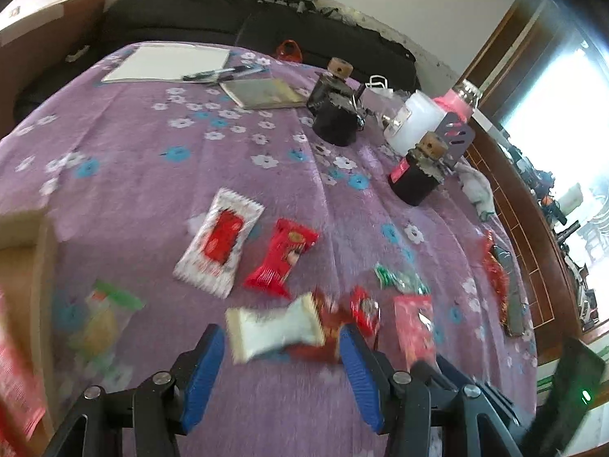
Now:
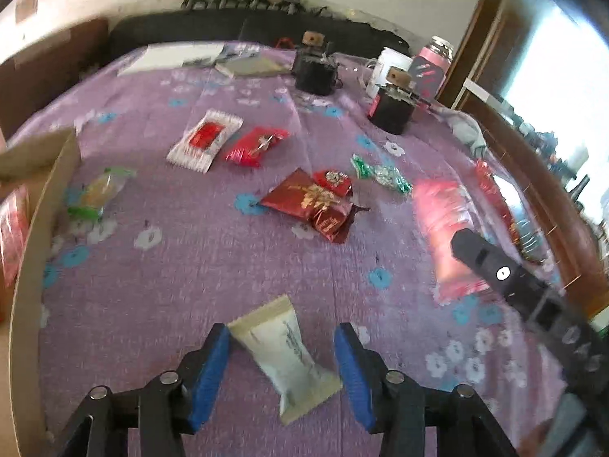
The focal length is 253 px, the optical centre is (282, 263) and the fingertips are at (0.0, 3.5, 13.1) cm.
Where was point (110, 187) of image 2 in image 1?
[114, 323]
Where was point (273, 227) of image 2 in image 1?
[303, 377]
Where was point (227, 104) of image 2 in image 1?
[240, 166]
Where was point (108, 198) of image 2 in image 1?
[114, 339]
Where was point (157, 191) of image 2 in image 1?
[171, 327]
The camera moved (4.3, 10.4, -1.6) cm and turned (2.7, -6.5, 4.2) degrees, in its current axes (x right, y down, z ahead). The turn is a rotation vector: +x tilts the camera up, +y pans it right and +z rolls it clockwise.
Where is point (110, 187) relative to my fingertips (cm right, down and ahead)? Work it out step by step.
Same point in image 1: (114, 323)
Lens distortion: too large to triangulate
Depth by eye ≈ 14.7 cm
Right of the camera ≈ -12.5 cm
Down from the camera ≈ -5.6 cm
From the fingertips = (right, down, depth) - fingertips = (-12.5, -5.6, 14.7) - (0.0, 3.5, 13.1) = (-12.5, -9.1, 1.6) cm
If I closed now, would that point be between the fingertips? no
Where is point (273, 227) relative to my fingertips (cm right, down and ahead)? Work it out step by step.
Same point in image 1: (303, 377)
Lens distortion: small
Without the rotation = (303, 377) rotated by (-2.7, 6.5, -4.2) degrees = (342, 391)
Disparity in y = 391 - 227 = 164 px
Pixels from centre = 391 - 263 = 128 px
Depth = (focal length · move down - pixels from centre · move ahead) / disparity = (253 · 10.4 - 128 · (-1.6)) / 164 = (2631.2 - (-204.8)) / 164 = 2836 / 164 = 17.3 cm
Right of the camera = (x - centre x) · depth / focal length = (273 - 282) · 17.3 / 253 = -0.6 cm
Down from the camera = (y - centre y) · depth / focal length = (227 - 263) · 17.3 / 253 = -2.5 cm
From the fingertips = (right, down, depth) - fingertips = (-0.6, -2.5, 17.3) - (0.0, 3.5, 13.1) = (-0.6, -6.0, 4.2) cm
If I closed now, would that point be between the fingertips? no
